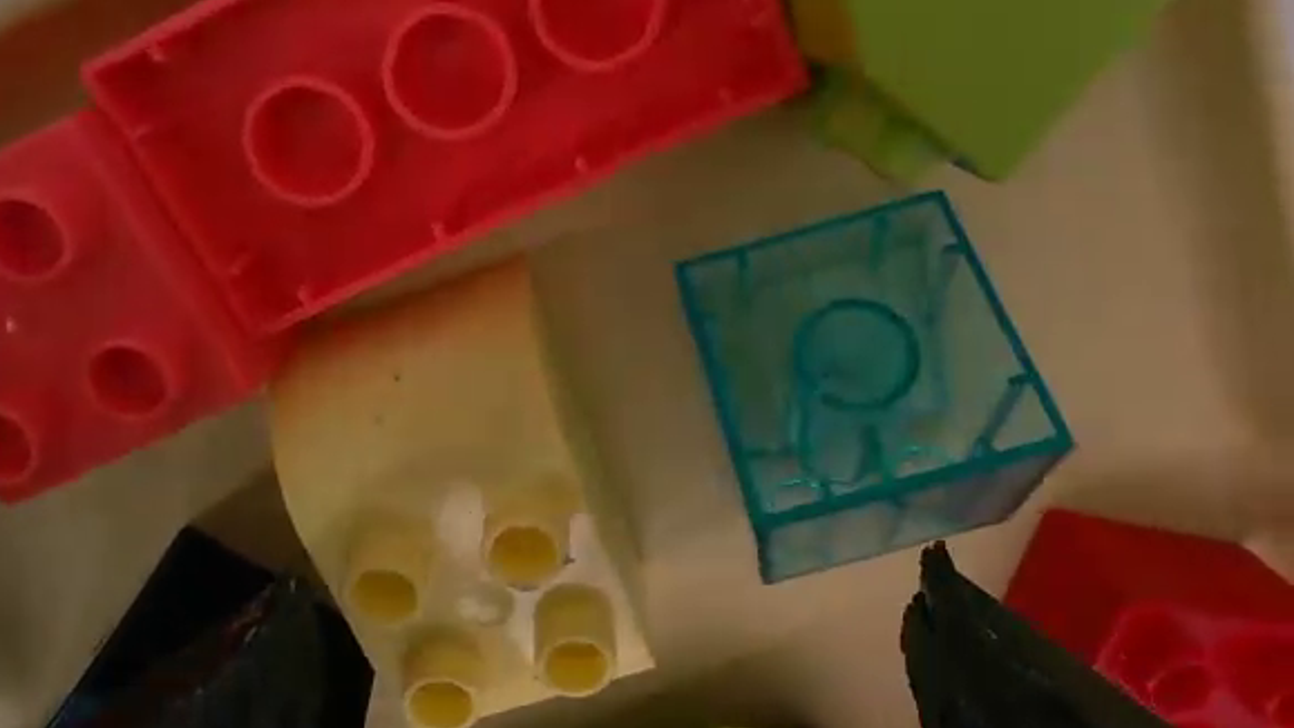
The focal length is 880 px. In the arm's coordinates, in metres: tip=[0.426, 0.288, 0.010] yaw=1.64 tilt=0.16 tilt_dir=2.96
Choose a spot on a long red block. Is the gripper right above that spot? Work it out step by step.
Long red block: at (450, 65)
Spot straight below the gripper: (599, 575)
Gap right in the image ≈ -0.015 m
Gap up in the image ≈ 0.058 m
Image right, in the arm's axes = (cos(yaw), sin(yaw)) = (cos(1.64), sin(1.64)) = (-0.069, 0.998)
Image up, in the arm's axes = (-sin(yaw), cos(yaw)) = (-0.998, -0.069)
Move = gap right × image right + gap up × image up = -0.015 × (-0.069, 0.998) + 0.058 × (-0.998, -0.069) = (-0.057, -0.019) m
Goal = tip + move = (0.426, 0.288) + (-0.057, -0.019) = (0.369, 0.269) m
Distance to move = √((-0.057)² + (-0.019)²) = 0.060 m
Lined up (within 0.02 m)? 0.060 ≥ 0.02, so no
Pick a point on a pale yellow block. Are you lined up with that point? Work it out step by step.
Pale yellow block: at (457, 479)
Spot straight below the gripper: (599, 575)
Gap right in the image ≈ -0.016 m
Gap up in the image ≈ 0.013 m
Image right, in the arm's axes = (cos(yaw), sin(yaw)) = (cos(1.64), sin(1.64)) = (-0.069, 0.998)
Image up, in the arm's axes = (-sin(yaw), cos(yaw)) = (-0.998, -0.069)
Move = gap right × image right + gap up × image up = -0.016 × (-0.069, 0.998) + 0.013 × (-0.998, -0.069) = (-0.012, -0.017) m
Goal = tip + move = (0.426, 0.288) + (-0.012, -0.017) = (0.414, 0.271) m
Distance to move = √((-0.012)² + (-0.017)²) = 0.021 m
Lined up (within 0.02 m)? 0.021 ≥ 0.02, so no
